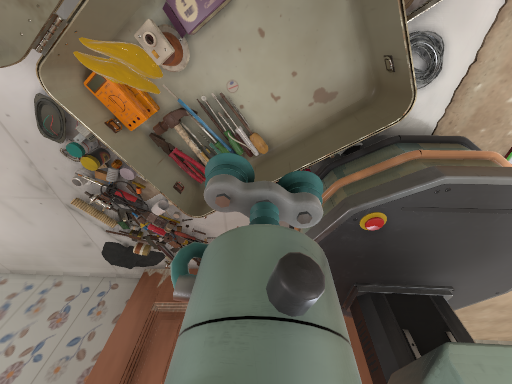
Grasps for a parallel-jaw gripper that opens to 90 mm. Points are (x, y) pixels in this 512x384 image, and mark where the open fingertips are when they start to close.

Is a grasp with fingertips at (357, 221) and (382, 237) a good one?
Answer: No

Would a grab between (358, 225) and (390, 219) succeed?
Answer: Yes

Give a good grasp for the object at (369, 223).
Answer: [[371, 210], [372, 232]]

